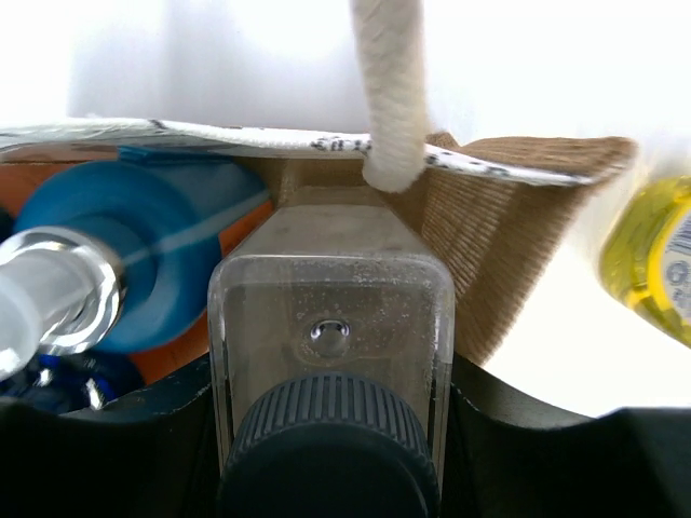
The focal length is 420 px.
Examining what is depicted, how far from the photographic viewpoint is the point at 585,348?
0.280 metres

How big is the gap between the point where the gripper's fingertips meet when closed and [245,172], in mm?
106

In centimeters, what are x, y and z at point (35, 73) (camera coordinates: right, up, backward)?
(-16.9, 10.3, -22.7)

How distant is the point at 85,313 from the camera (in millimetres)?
93

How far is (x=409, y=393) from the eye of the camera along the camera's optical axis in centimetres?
9.4

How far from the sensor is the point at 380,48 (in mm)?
54

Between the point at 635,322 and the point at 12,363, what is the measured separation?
0.322 meters

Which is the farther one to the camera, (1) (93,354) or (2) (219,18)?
(2) (219,18)

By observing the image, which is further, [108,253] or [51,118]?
[51,118]

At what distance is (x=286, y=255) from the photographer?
0.088 m

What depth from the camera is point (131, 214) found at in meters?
0.110

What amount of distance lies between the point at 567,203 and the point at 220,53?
20.4 centimetres

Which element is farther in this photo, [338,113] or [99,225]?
[338,113]

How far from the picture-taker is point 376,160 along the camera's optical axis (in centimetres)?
7.9

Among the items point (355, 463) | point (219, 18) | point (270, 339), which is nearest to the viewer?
point (355, 463)

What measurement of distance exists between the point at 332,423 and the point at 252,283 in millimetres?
34

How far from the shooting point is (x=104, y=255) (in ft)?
0.317

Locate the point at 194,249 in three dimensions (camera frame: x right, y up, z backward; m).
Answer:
(-0.042, 0.004, -0.117)

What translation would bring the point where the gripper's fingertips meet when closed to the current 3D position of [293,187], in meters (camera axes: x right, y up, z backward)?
(-0.026, 0.063, -0.089)

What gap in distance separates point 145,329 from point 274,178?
5.36 inches

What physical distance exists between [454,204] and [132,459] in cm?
13.8

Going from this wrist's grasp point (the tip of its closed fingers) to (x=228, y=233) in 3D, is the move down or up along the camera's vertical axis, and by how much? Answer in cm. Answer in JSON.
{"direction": "up", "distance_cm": 2.9}

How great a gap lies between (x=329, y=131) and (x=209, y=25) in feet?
0.276

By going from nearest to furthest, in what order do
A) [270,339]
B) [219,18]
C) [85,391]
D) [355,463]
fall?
1. [355,463]
2. [270,339]
3. [85,391]
4. [219,18]

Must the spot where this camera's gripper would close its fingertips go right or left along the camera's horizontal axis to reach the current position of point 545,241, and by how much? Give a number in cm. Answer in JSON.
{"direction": "right", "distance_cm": 5.1}

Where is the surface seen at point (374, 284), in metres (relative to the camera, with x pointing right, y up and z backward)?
(0.006, -0.005, -0.089)

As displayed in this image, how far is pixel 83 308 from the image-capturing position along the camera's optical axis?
9.2 cm
